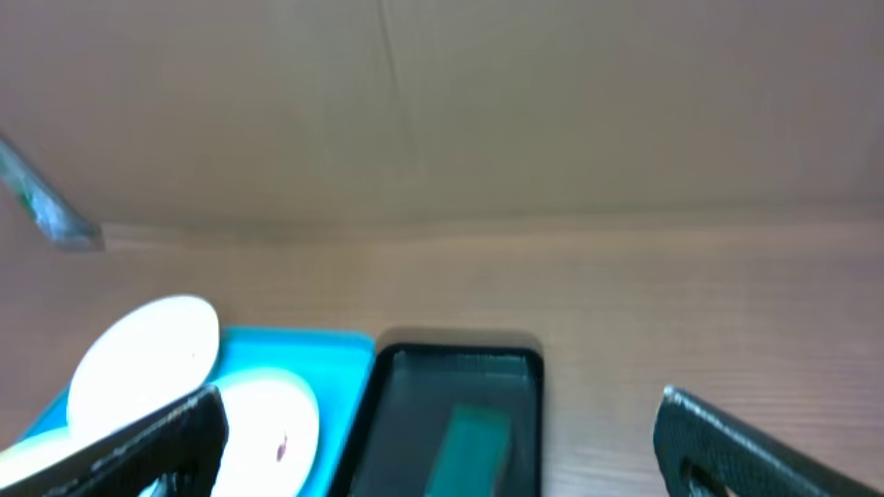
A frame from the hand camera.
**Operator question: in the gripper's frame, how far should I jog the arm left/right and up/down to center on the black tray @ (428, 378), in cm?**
1.3 left / 28.4 down

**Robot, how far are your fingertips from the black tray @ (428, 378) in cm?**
44.1

